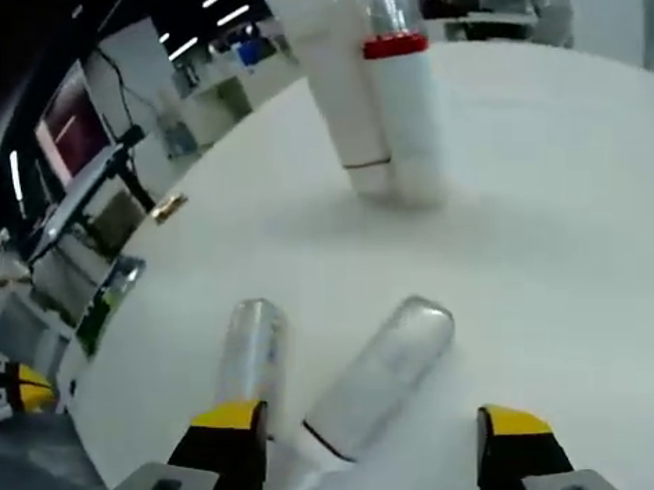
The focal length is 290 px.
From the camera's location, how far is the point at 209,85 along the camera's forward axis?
103.50 inches

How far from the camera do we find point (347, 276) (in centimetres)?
19.9

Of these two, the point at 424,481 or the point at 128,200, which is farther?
the point at 128,200

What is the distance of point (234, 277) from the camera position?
0.245 metres

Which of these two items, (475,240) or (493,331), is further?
(475,240)

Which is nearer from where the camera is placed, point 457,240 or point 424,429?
point 424,429

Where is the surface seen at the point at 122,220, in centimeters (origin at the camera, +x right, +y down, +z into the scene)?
(-132.2, -18.8, 155.4)

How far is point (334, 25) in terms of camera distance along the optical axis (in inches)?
5.88

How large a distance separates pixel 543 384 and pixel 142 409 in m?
0.287

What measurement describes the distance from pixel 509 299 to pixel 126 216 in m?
2.016

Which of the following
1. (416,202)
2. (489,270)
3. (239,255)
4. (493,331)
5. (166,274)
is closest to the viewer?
(493,331)

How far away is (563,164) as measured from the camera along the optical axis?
0.199 metres

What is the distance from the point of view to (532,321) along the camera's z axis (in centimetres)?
12.8

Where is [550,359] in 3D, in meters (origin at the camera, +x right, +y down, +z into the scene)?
(0.114, 0.057, 0.110)

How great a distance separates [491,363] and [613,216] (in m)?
0.161

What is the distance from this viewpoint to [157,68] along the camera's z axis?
2.929 m

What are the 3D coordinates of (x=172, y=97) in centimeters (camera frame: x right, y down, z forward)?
(-197.5, -186.7, 297.7)

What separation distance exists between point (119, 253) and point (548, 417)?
56.8 cm

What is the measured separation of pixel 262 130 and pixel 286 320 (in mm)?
430

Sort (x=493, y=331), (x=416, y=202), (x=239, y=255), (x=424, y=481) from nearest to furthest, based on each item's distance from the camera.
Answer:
(x=424, y=481) < (x=493, y=331) < (x=416, y=202) < (x=239, y=255)

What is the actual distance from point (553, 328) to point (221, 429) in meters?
0.164

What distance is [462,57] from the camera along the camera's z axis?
535 mm

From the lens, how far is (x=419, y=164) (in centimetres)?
18.9
